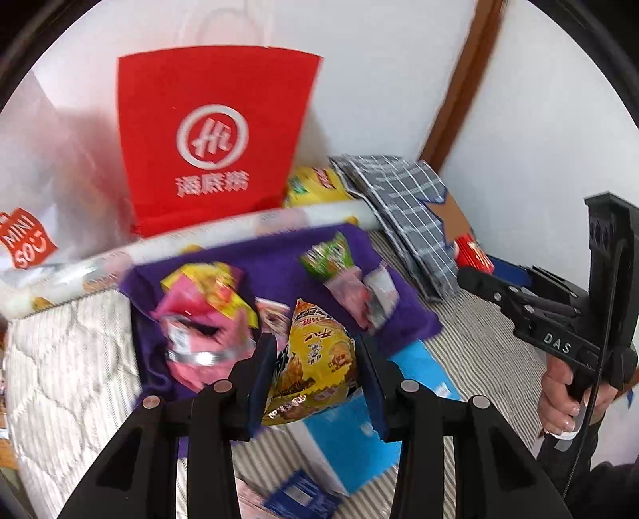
Work out which of point 412,281 and point 462,116 is closer to the camera.
point 412,281

Give me the depth of point 371,235. Roughly is fine.
about 17 inches

I'm trying to figure out how much farther back point 144,220 is than point 130,314. Any idea? Roughly is fine.
about 3 inches

Depth estimate for point 280,366, please. Roughly is fine.
about 4 inches

Report the depth value at point 370,353. Roughly is fine.
about 4 inches

Tell me the distance between point 280,366 and point 462,116. Roughly is fine.
about 28 inches

